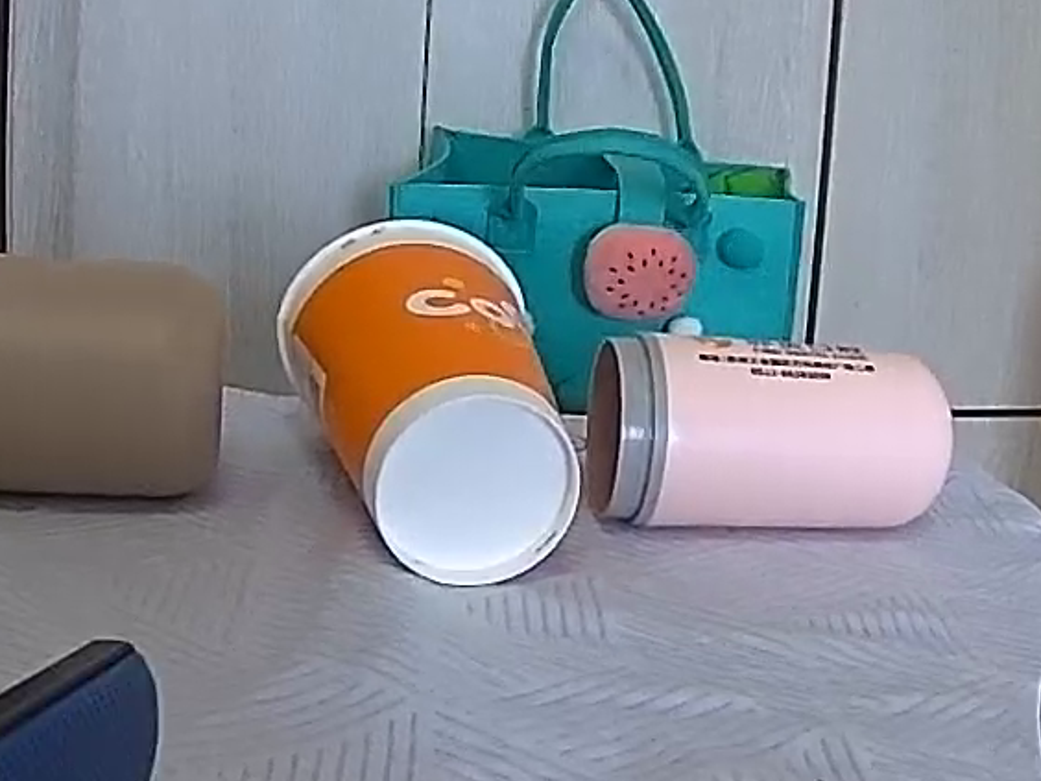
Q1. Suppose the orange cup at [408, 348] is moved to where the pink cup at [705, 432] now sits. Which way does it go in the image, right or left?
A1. right

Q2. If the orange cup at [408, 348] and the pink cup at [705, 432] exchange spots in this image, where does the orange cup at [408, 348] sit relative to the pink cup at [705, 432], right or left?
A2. right

